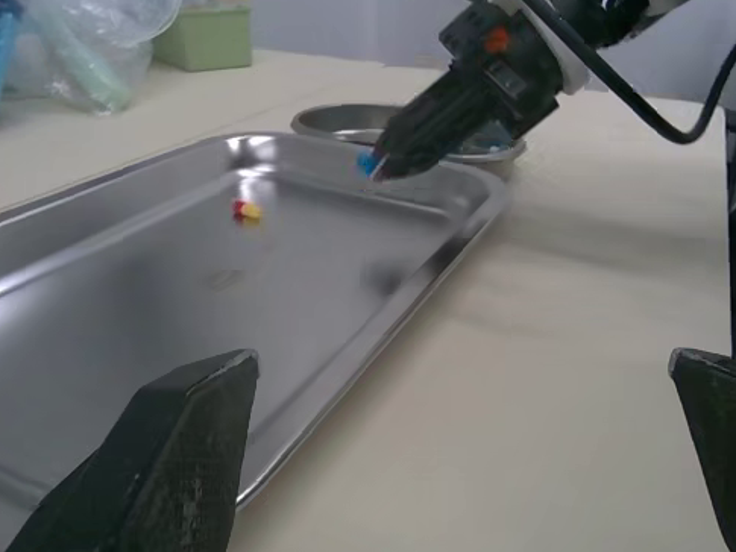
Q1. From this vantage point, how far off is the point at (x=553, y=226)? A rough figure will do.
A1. 34 centimetres

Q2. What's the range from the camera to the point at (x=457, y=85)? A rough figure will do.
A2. 28 centimetres

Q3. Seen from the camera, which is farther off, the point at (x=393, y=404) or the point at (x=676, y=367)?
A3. The point at (x=393, y=404)

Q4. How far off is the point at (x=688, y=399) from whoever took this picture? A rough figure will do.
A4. 9 centimetres

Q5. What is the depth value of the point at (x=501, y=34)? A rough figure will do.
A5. 27 centimetres

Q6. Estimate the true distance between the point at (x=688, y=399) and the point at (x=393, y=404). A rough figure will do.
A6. 12 centimetres

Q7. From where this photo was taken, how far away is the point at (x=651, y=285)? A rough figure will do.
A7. 28 centimetres

